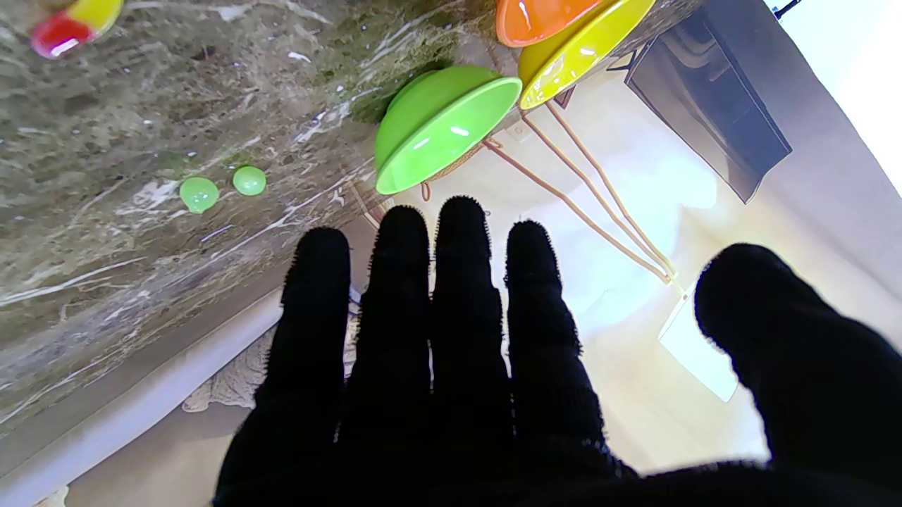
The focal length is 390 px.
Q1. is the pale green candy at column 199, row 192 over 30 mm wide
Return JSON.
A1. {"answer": false}

